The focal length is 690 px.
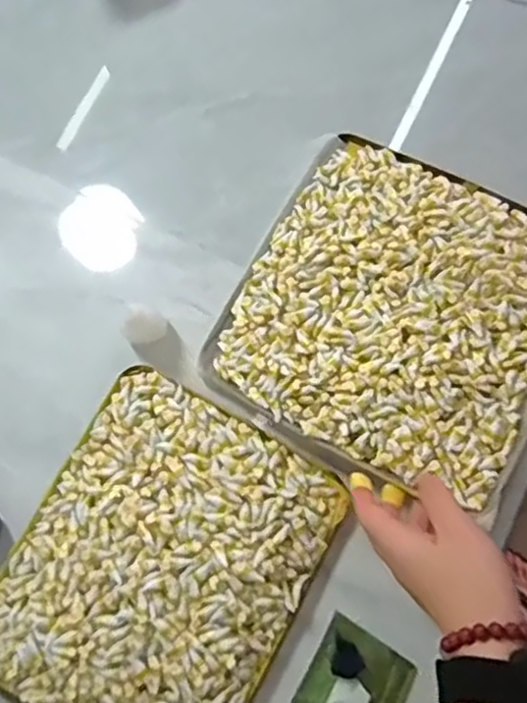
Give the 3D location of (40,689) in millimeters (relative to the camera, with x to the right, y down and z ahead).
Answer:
(-155, 231, 510)

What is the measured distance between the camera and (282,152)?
1.962ft

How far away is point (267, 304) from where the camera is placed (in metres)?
0.538

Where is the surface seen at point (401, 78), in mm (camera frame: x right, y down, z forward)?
(125, -247, 596)

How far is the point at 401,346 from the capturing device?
0.509 meters

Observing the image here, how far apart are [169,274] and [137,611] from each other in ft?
0.839

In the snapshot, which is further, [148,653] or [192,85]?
[192,85]

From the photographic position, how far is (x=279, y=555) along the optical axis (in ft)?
1.671

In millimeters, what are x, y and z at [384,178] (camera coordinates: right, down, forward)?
(99, -143, 550)

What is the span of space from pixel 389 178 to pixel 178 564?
1.097ft

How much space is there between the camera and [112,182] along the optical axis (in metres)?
0.593

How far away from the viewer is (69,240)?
0.581 m

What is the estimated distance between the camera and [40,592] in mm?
515

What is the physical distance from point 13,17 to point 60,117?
11.7cm

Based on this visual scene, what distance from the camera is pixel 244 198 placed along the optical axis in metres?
0.591

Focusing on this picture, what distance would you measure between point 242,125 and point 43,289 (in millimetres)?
228

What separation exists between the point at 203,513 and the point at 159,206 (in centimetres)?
25.8

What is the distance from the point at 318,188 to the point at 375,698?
1.233 ft

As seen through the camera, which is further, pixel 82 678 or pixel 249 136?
pixel 249 136

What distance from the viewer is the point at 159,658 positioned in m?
0.500

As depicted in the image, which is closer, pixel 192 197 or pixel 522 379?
pixel 522 379
